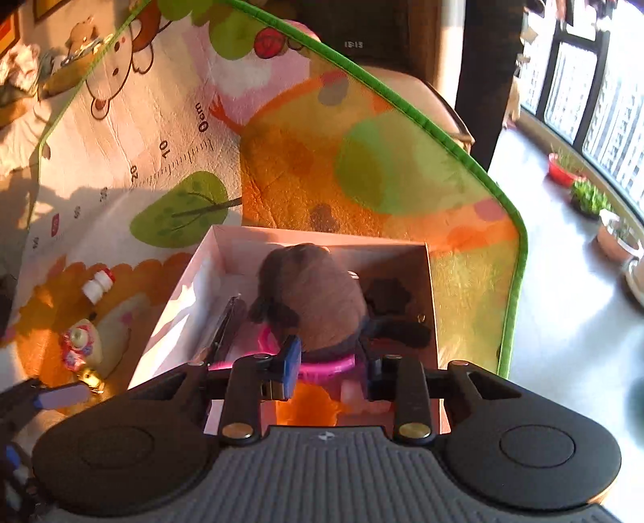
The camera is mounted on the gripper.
- Camera distance of point <114, 310> in metres? Round it.
- 0.28 m.
- Check the photo: how much farther is point <504, 144> than point <285, 178> in metres? Round it.
- 1.63 m.
- Which one is closer to the lens, point <81, 364> or point <279, 169>, in this image?
- Point <81, 364>.
- Distance between point <494, 191> and point <285, 178> please
Report lengths in metres. Round it.
- 0.24 m.
- depth of point <494, 191>
Report lengths in metres. Round it.
- 0.27 m.
- Tell me if point <352, 247> is beyond 0.1 m from the camera. (yes/no)
- Yes.
